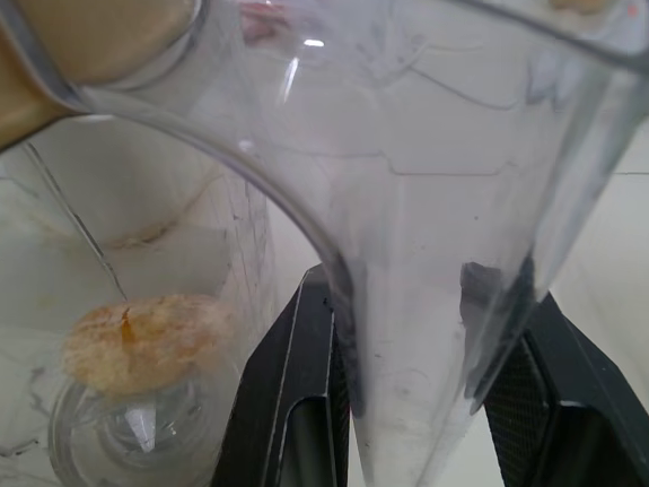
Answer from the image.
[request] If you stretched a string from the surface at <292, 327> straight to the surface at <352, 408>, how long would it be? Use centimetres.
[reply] about 2.4 cm
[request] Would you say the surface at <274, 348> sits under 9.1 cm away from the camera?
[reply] yes
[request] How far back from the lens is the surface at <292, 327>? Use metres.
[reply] about 0.069 m
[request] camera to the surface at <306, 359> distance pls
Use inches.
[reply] about 2.5 in
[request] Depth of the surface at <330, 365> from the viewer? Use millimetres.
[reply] about 65 mm
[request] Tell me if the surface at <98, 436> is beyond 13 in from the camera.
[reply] no
